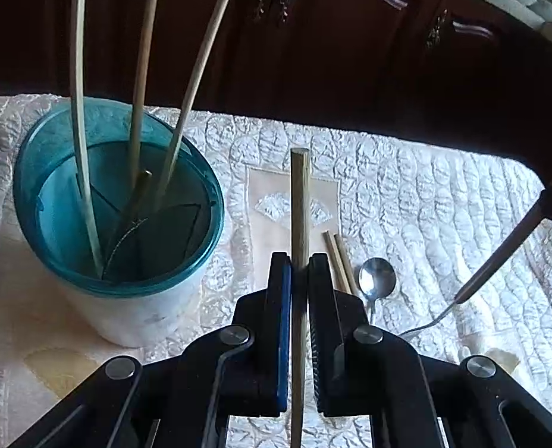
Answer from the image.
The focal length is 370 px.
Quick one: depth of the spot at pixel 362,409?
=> 7.1cm
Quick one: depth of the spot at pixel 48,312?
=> 24.1cm
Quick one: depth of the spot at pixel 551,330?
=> 35.1cm
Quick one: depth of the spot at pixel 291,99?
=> 88.9cm
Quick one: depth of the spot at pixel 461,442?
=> 5.9cm
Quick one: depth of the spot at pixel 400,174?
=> 41.5cm
